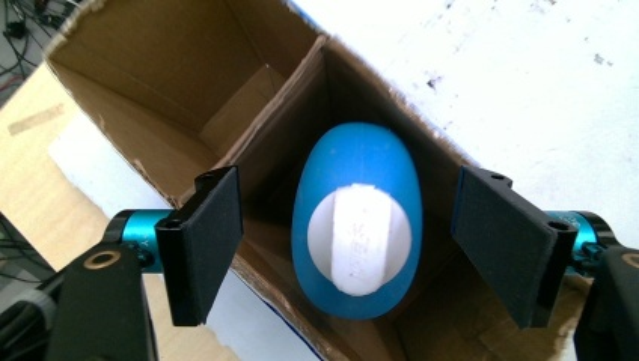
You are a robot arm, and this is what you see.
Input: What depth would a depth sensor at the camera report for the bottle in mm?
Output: Somewhere near 120mm.
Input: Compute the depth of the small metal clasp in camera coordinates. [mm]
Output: No small metal clasp in view, so I can't say.
